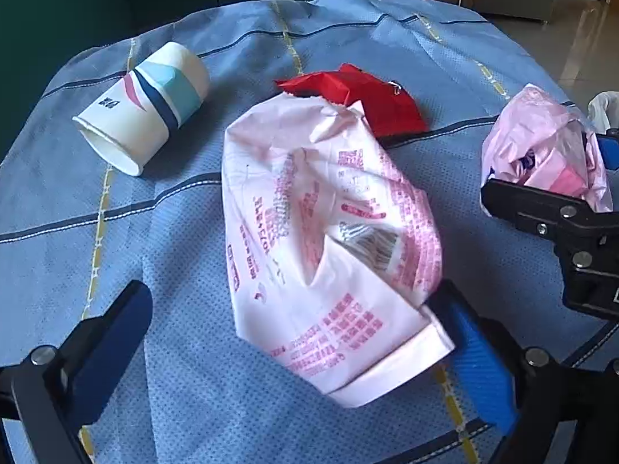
how wide the pink printed wrapper located at (x=333, y=243) is? (in cm) -> About 6.9 centimeters
How much distance separates the camera from the cloth located at (x=225, y=457)? (in cm) -> About 10.5 centimeters
what depth is the pink printed wrapper located at (x=333, y=243) at
(in cm) -> About 9.4 centimeters
